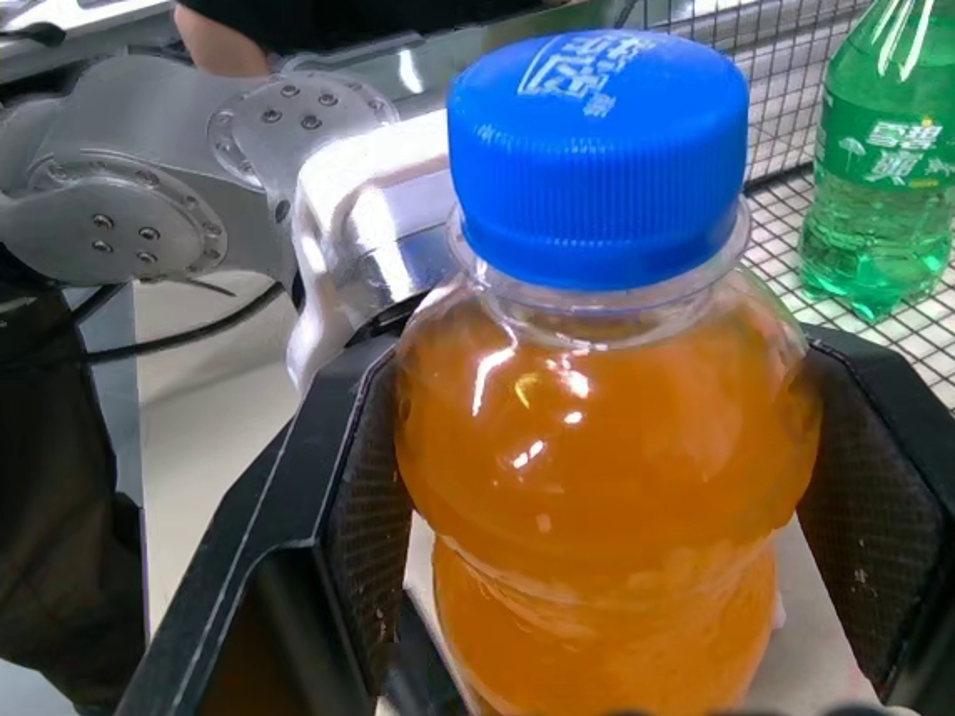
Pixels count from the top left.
Query: width of the blue cap? Measure in mm. Answer in JSON.
Result: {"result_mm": 29}
Query: What's the camera's distance to the blue cap? Measure in mm. Answer in JSON.
Result: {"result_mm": 56}
